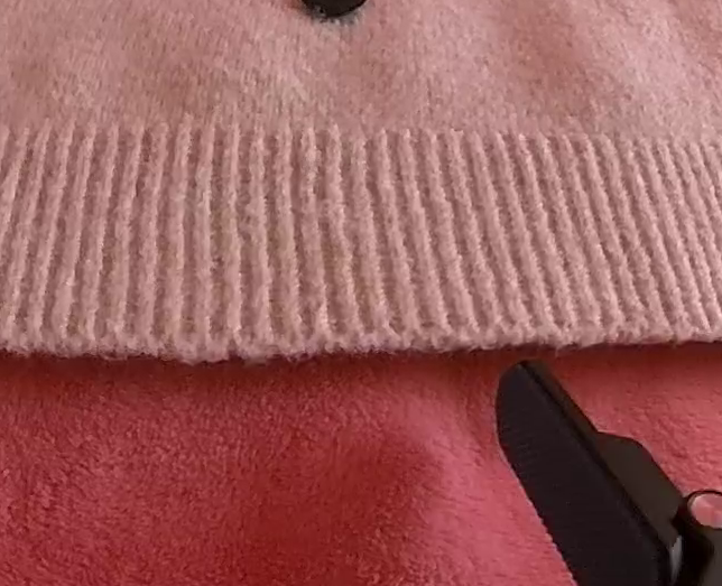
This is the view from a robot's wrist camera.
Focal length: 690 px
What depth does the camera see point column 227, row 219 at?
Approximately 14.1 cm.

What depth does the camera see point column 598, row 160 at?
Approximately 16.2 cm.

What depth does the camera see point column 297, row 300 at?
Approximately 13.4 cm.

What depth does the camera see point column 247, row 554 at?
Approximately 11.8 cm.

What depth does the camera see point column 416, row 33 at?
Approximately 18.2 cm.

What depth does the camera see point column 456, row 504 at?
Approximately 12.6 cm.

